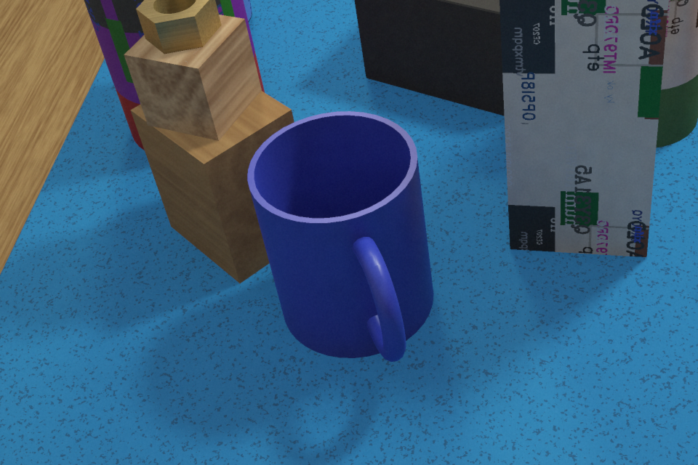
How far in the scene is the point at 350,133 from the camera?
50.1cm

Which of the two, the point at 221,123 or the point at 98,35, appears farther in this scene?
the point at 98,35

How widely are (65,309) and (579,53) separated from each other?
0.295m

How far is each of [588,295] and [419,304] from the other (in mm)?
84

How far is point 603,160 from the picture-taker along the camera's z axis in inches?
19.17

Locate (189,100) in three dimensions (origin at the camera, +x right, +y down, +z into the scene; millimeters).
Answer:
(-75, -62, 494)

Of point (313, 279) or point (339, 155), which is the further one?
point (339, 155)

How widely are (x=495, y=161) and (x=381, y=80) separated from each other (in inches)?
4.25

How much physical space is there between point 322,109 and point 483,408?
9.84 inches

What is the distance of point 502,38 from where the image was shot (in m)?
0.452

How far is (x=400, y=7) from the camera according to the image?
24.06 inches

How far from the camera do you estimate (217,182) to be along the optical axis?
0.505 meters

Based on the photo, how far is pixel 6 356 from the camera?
1.756 ft

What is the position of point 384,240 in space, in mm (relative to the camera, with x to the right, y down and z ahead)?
(16, 4, 458)

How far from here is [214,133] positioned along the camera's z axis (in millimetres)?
503

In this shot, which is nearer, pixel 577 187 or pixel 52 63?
pixel 577 187

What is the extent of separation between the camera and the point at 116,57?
594mm
